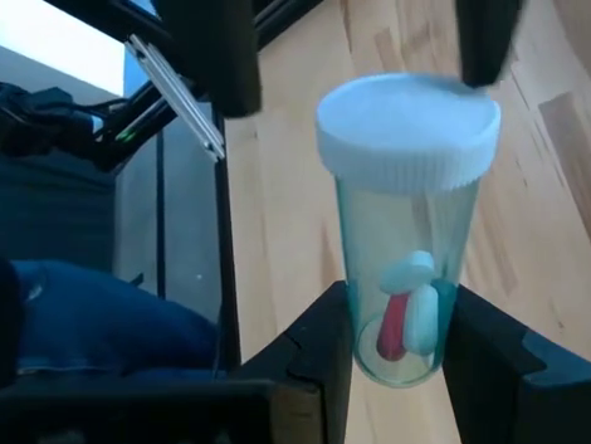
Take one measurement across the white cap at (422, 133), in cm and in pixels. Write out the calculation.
True size ~ 2.8 cm
Edge pixels: (317, 133), (498, 133)
Size in the image = 498 - 317 = 181 px
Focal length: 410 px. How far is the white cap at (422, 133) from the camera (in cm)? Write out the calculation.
Distance = focal length * true size / size in the image = 410 * 2.8 / 181 = 6.3 cm
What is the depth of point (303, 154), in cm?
39.4
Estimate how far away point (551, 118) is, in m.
0.267
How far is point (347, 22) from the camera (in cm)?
39.4
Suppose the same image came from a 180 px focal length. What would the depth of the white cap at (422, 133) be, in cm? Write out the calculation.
Distance = focal length * true size / size in the image = 180 * 2.8 / 181 = 2.8 cm
